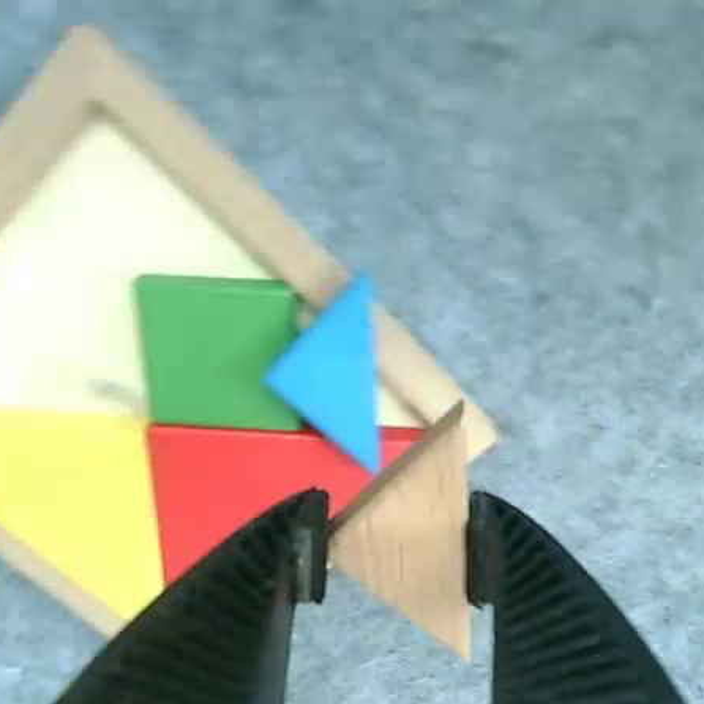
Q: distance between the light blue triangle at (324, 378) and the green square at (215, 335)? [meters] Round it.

I get 0.03 m.

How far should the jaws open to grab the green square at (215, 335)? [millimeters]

It's about 32 mm across.

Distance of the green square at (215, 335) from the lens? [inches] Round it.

The camera is 6 in from the green square at (215, 335).

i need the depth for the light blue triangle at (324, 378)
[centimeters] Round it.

That's 16 cm.

